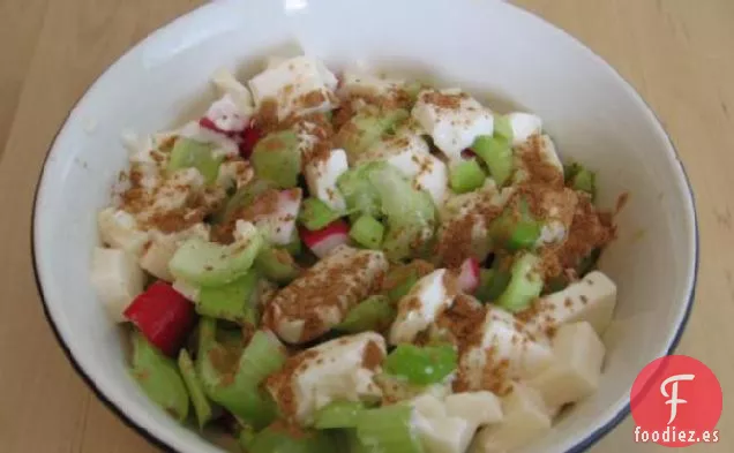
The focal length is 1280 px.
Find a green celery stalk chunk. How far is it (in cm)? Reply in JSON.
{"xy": [239, 374], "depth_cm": 36.9}
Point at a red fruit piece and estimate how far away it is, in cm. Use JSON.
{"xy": [163, 317], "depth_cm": 38.8}
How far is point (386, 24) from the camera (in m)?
0.47
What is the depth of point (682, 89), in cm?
51.9
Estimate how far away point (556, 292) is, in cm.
39.9
